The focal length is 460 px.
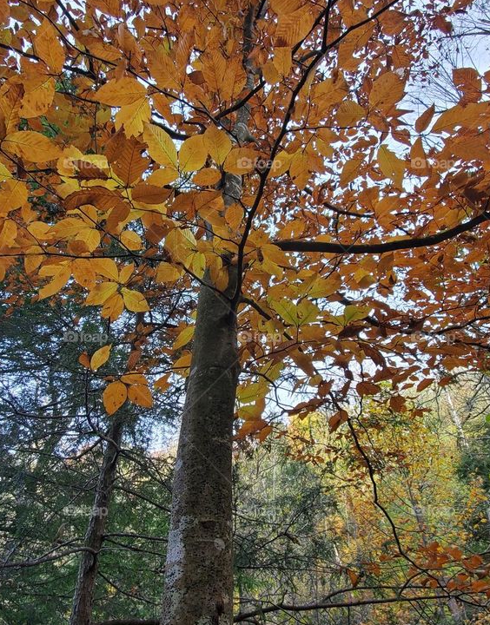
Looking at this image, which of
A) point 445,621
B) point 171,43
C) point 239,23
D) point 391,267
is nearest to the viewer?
point 171,43

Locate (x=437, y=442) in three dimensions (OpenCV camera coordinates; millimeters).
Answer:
(5853, 3842, 14664)

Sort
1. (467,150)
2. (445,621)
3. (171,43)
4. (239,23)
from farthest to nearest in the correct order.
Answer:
(445,621) > (239,23) > (171,43) > (467,150)

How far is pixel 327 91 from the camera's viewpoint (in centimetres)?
136

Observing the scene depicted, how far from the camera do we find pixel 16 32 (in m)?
2.04

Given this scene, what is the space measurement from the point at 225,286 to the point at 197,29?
1.39m

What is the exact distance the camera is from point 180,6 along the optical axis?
2.42 m

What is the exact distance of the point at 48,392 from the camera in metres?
3.95

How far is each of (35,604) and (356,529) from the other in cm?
678

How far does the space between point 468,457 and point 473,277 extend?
12334 millimetres

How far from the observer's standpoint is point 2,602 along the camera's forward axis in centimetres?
444

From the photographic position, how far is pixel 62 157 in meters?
1.27

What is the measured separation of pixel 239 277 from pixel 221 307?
1.10 feet

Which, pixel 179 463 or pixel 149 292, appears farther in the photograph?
pixel 149 292

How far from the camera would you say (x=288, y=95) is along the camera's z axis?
258 cm

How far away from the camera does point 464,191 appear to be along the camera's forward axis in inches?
63.9

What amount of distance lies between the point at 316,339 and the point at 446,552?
1376 millimetres

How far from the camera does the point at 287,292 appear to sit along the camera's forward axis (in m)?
1.55

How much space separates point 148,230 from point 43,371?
12.3 feet

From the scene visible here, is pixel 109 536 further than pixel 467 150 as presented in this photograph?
Yes

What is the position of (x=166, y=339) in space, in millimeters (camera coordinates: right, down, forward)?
(-645, 199, 3833)

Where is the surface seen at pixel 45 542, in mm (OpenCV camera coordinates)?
(-1192, 1353, 2929)

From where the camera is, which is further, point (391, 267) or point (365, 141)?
point (365, 141)
